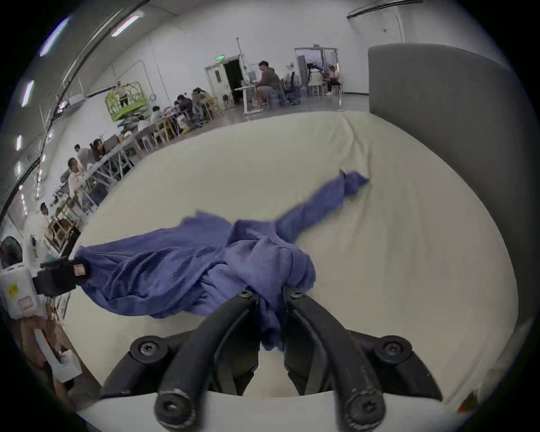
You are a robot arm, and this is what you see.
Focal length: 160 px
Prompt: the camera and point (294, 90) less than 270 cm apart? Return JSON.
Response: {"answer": false}

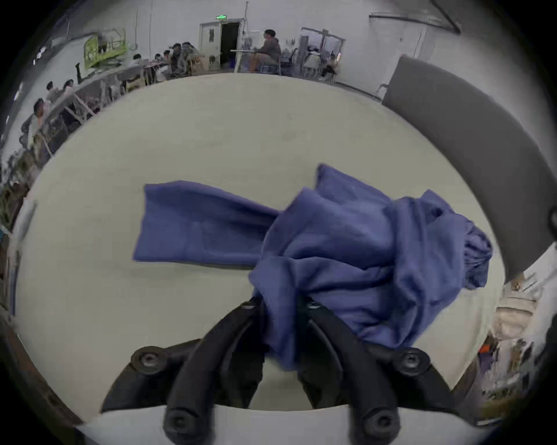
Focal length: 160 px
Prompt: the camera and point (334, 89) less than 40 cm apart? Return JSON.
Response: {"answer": false}

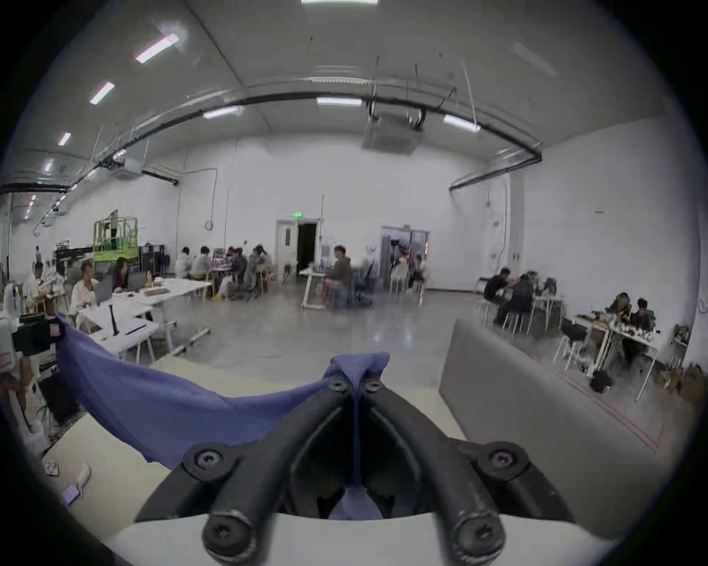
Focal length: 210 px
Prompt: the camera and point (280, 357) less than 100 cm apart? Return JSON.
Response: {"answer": false}

